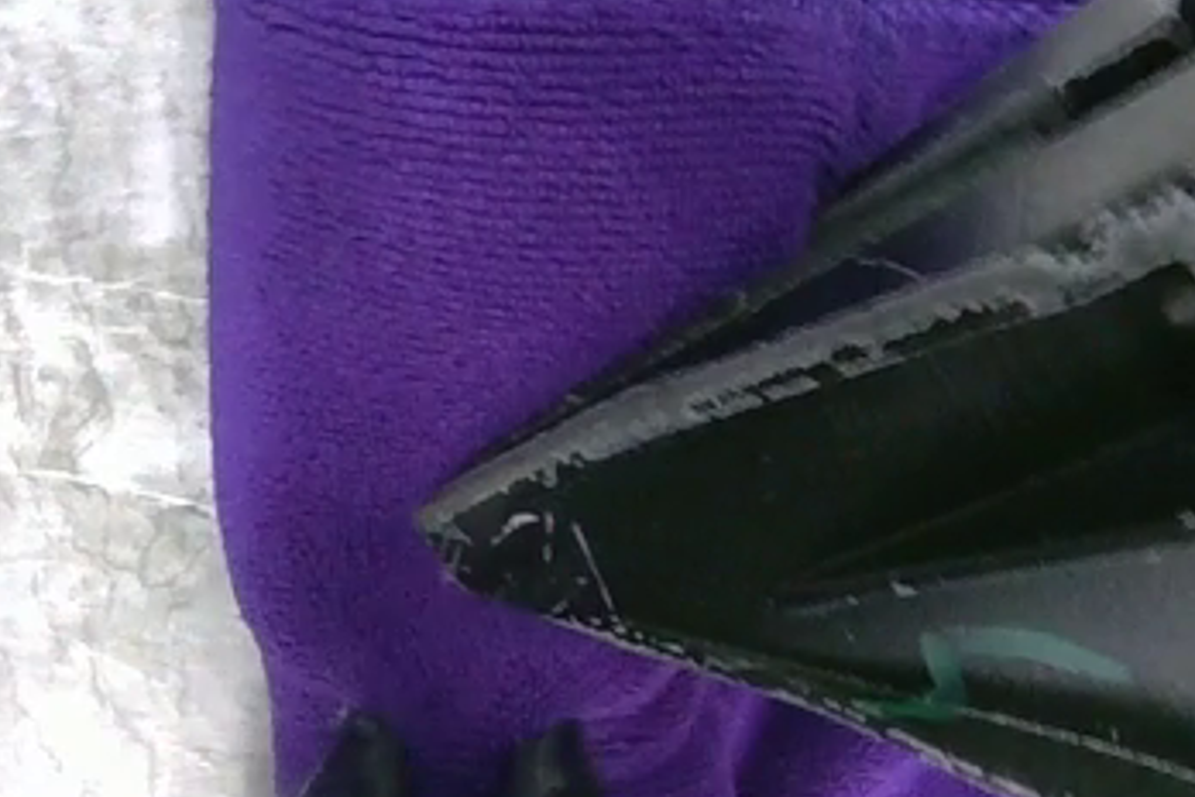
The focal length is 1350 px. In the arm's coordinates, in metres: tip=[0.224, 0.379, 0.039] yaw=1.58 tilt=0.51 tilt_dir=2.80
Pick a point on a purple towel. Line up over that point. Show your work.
Purple towel: pixel (544, 84)
Where the gripper would land: (435, 629)
Error right in the picture ≈ 0.007 m
Error up in the picture ≈ 0.068 m
Picture right, in the arm's axes = (cos(yaw), sin(yaw)) = (cos(1.58), sin(1.58)) = (-0.009, 1.000)
Picture up, in the arm's axes = (-sin(yaw), cos(yaw)) = (-1.000, -0.009)
Move = error right × picture right + error up × picture up = 0.007 × (-0.009, 1.000) + 0.068 × (-1.000, -0.009) = (-0.068, 0.006) m
New position = tip + move = (0.224, 0.379) + (-0.068, 0.006) = (0.156, 0.385) m
Distance to move = √((-0.068)² + 0.006²) = 0.068 m
Lined up already (within 0.02 m)? 0.068 ≥ 0.02, so no
